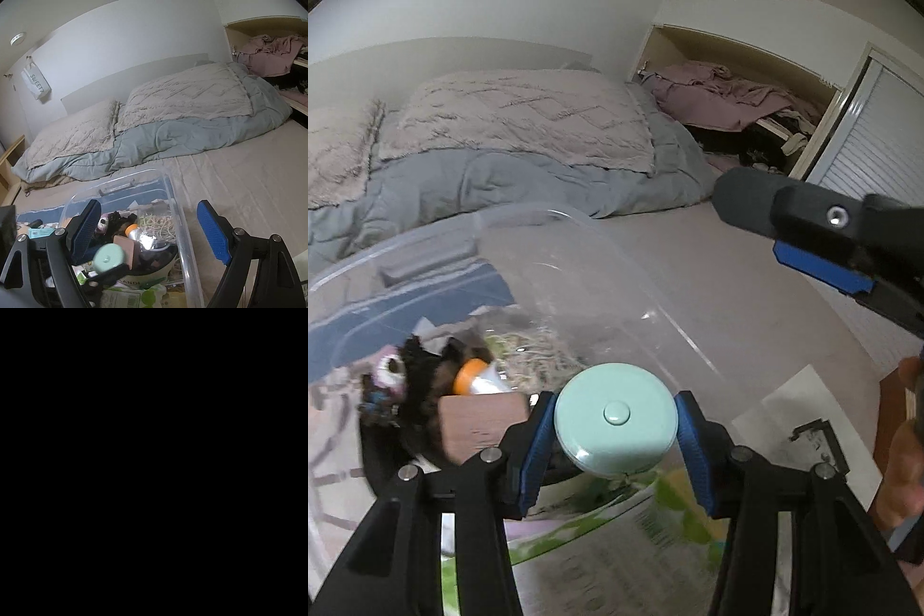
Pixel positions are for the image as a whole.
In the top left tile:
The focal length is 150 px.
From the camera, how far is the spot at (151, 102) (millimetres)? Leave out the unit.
682
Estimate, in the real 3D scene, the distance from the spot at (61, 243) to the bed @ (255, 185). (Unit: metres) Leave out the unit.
0.517
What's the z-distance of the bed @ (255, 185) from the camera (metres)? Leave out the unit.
0.394
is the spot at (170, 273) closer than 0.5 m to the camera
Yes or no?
Yes
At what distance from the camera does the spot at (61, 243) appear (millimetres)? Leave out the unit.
56
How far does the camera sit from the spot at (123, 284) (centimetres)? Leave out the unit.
17.8
